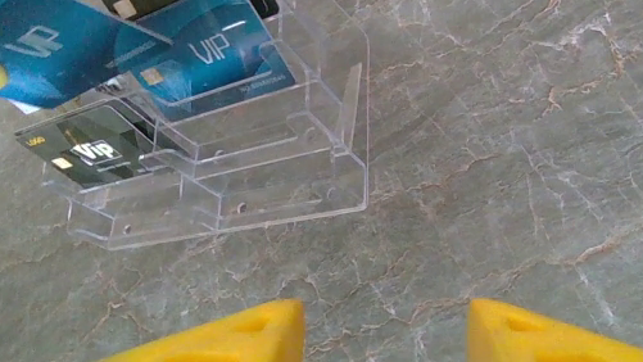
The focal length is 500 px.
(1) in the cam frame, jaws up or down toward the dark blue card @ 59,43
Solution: up
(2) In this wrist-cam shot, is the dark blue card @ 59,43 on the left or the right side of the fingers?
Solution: left
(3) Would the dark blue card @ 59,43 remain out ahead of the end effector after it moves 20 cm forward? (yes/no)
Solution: no
